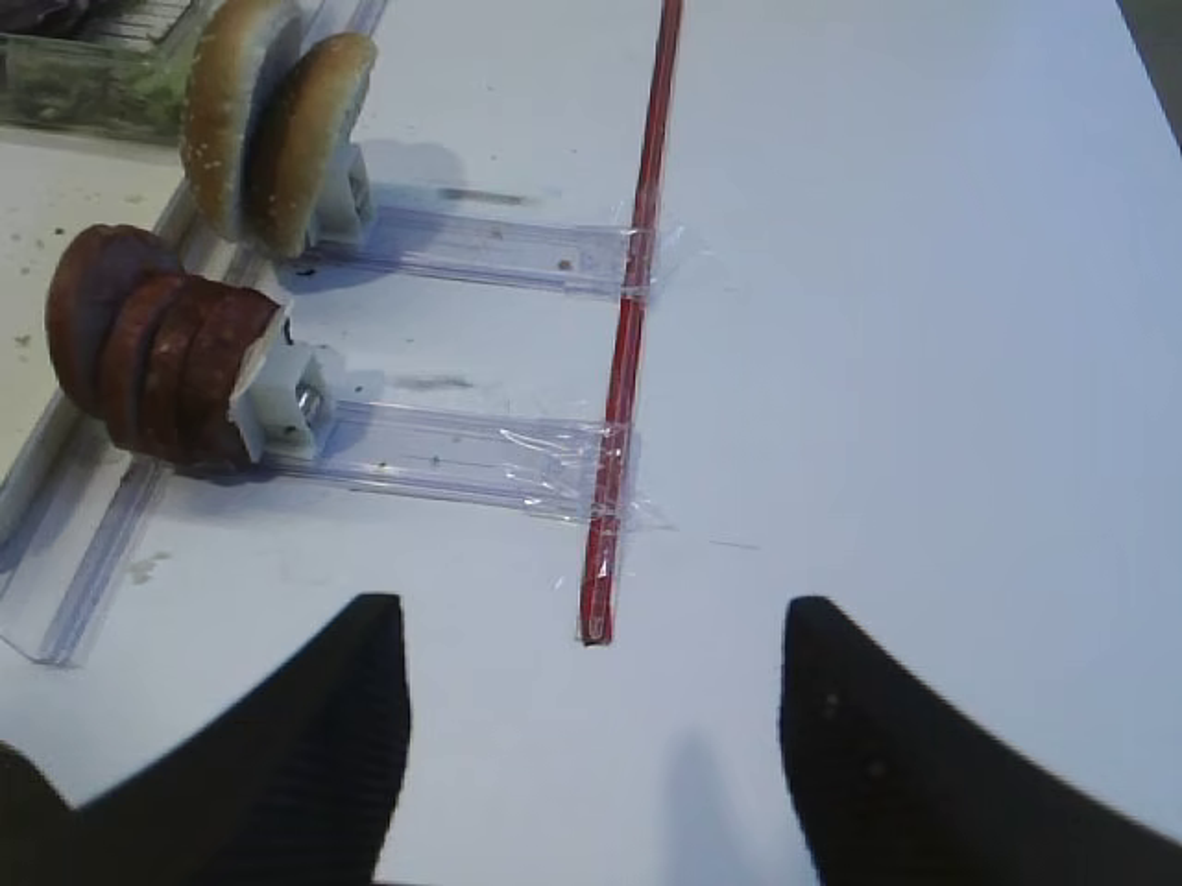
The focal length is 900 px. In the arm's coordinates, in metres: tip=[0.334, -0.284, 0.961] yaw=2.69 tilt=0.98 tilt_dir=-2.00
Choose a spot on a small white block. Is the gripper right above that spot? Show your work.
Small white block: pixel (287, 395)
Spot straight below the gripper: (608, 867)
Error right in the image ≈ -0.103 m
Error up in the image ≈ 0.134 m
Image right, in the arm's axes = (cos(yaw), sin(yaw)) = (cos(2.69), sin(2.69)) = (-0.900, 0.436)
Image up, in the arm's axes = (-sin(yaw), cos(yaw)) = (-0.436, -0.900)
Move = error right × image right + error up × image up = -0.103 × (-0.900, 0.436) + 0.134 × (-0.436, -0.900) = (0.034, -0.166) m
Target = tip + move = (0.334, -0.284) + (0.034, -0.166) = (0.368, -0.450) m
Length of the move = √(0.034² + (-0.166)²) = 0.169 m
Lined up (within 0.02 m)? 0.169 ≥ 0.02, so no
